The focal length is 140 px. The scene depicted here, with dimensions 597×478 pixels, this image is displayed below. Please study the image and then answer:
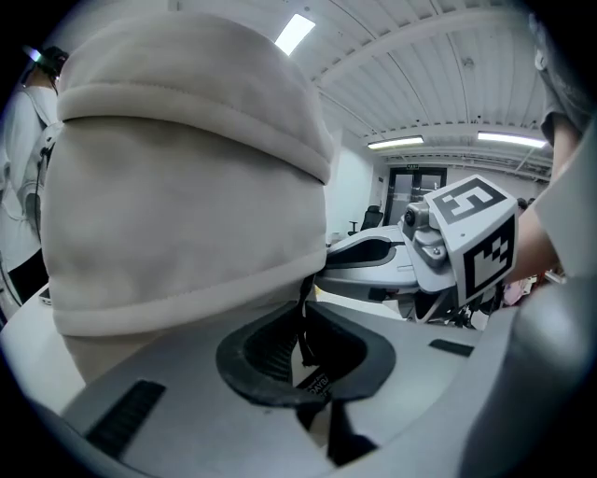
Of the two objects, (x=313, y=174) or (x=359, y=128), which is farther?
(x=359, y=128)

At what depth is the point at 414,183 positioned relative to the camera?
147.31 inches

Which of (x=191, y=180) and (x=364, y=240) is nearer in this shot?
(x=191, y=180)

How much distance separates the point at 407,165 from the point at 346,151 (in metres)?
2.618

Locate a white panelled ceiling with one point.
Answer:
(448, 47)

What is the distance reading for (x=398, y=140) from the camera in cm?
217.9

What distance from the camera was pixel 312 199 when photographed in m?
0.138

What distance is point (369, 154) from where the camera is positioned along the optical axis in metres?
3.476

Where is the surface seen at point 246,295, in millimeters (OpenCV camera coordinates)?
(-42, 47, 102)

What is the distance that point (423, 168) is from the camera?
338.3cm

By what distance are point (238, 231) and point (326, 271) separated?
0.095 m

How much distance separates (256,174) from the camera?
0.312 ft

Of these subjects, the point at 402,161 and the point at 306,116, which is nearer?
the point at 306,116

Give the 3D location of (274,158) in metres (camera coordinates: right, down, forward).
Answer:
(-0.020, -0.063, 0.104)

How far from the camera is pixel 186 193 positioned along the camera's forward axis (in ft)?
0.262

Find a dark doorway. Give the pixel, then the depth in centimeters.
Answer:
(417, 182), 366.2 centimeters

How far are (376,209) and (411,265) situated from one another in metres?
3.479

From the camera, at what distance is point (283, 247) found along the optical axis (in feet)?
0.377

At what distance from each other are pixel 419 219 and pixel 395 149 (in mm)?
4686
